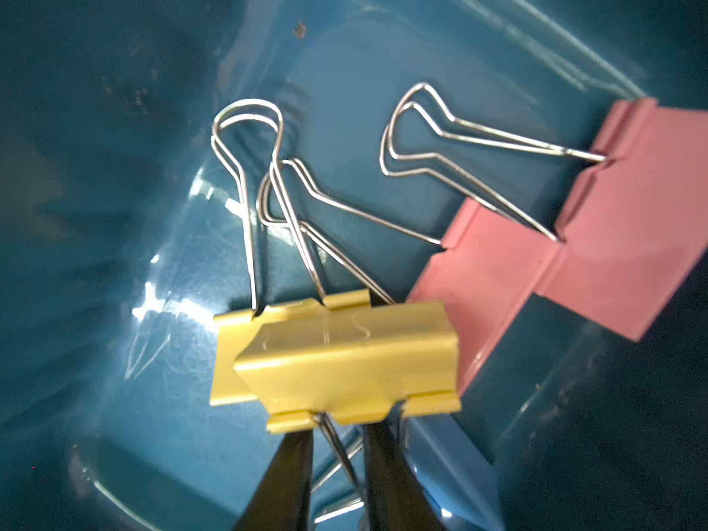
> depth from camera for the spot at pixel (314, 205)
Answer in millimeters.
91
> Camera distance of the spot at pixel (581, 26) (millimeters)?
78
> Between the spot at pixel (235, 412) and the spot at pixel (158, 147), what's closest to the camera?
spot at pixel (158, 147)
